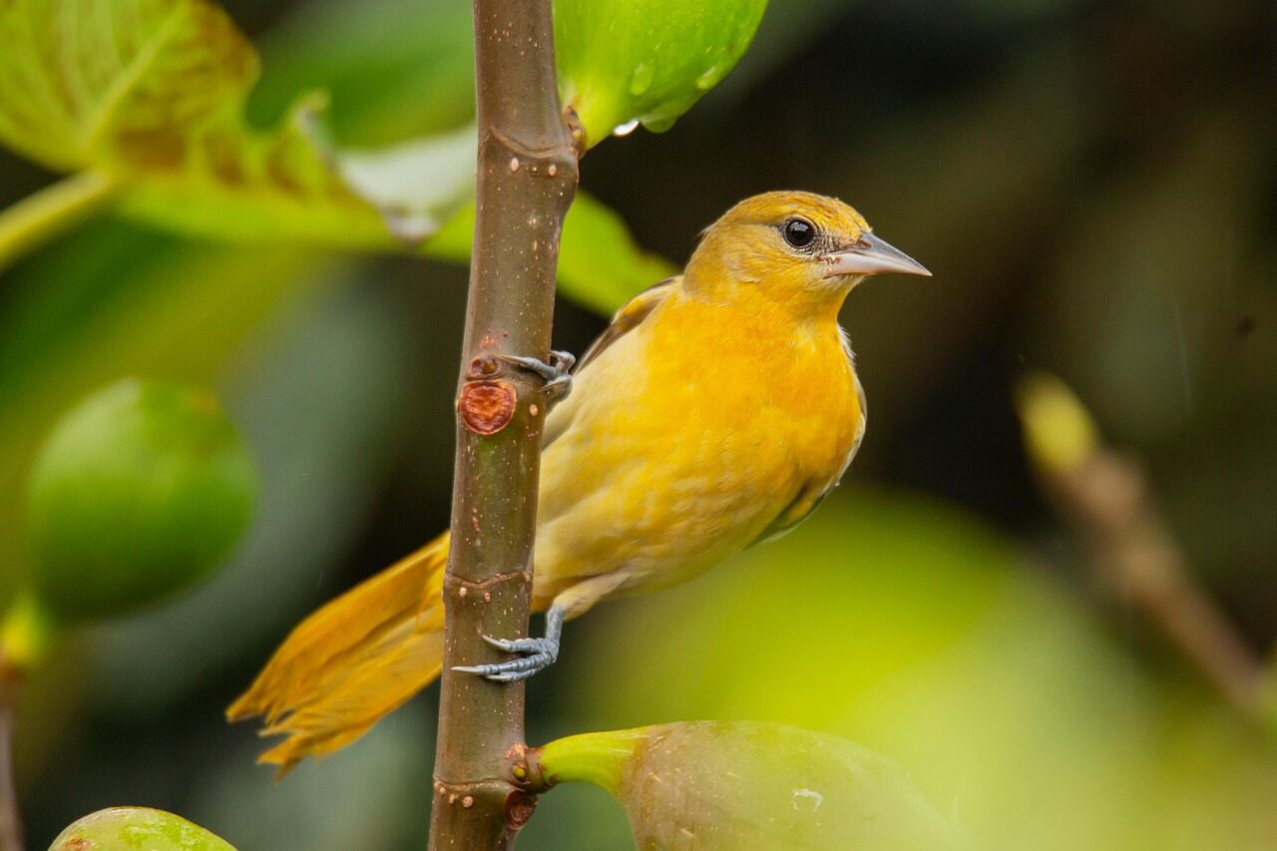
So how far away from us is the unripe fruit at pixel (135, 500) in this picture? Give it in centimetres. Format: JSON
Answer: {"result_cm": 47.8}
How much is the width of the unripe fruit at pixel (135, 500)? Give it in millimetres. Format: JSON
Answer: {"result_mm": 43}
